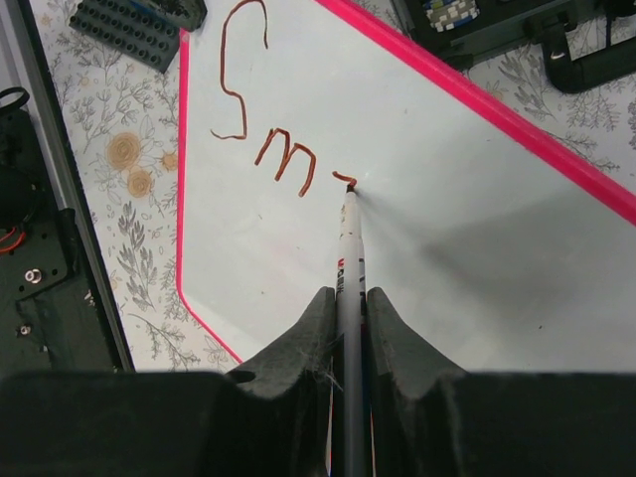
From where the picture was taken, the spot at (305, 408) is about 6.1 centimeters away.
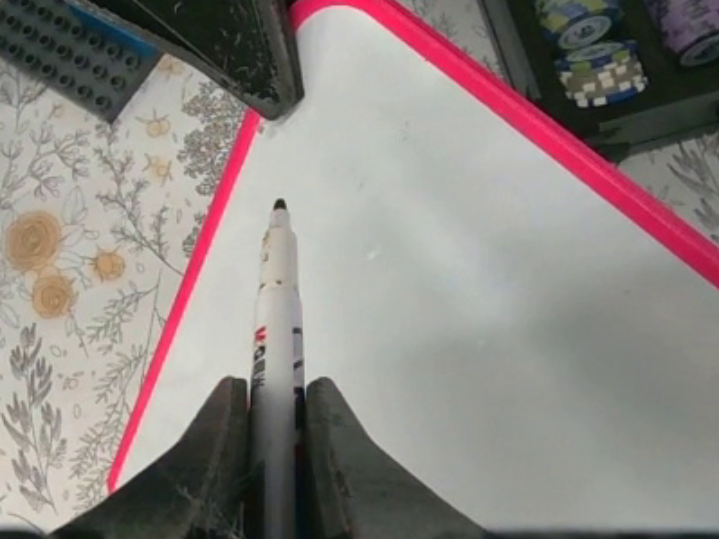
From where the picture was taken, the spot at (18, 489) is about 42.4 centimeters away.
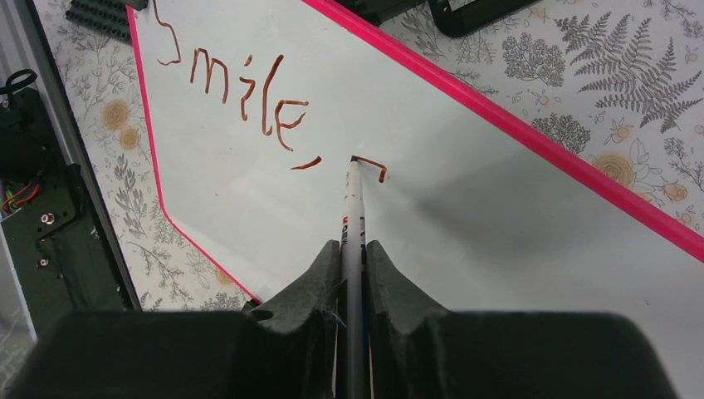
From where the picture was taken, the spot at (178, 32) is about 21.2 centimeters away.
